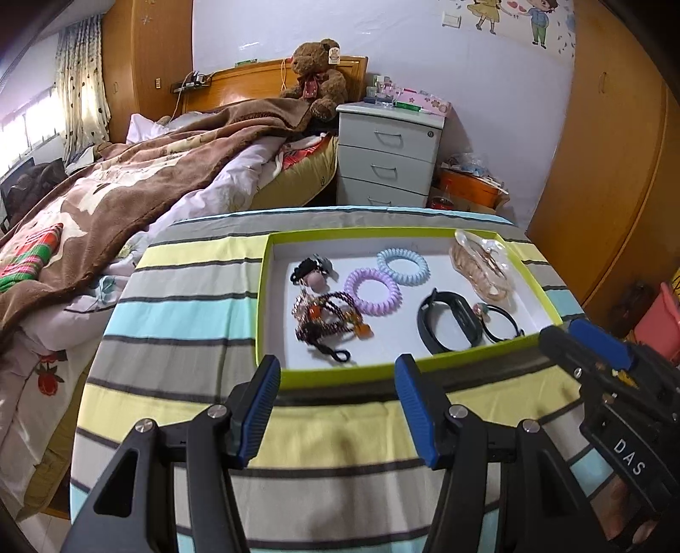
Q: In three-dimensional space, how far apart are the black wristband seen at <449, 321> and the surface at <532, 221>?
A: 1.405 m
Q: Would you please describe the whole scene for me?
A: A shallow tray with a green rim sits on a striped cloth, holding coiled hair ties, a black wristband and other small accessories. Behind it are an unmade bed with a brown teddy bear and a small chest of drawers against a pale wall. Black gripper jaws with blue pads reach in from the bottom and right of the view.
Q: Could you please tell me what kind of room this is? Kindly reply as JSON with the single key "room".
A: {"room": "bedroom"}
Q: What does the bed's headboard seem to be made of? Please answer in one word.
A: Wood
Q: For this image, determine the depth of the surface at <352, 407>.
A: 0.172 m
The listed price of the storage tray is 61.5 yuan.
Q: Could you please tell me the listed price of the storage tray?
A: 61.5 yuan
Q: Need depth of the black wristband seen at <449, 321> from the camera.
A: 0.225 m
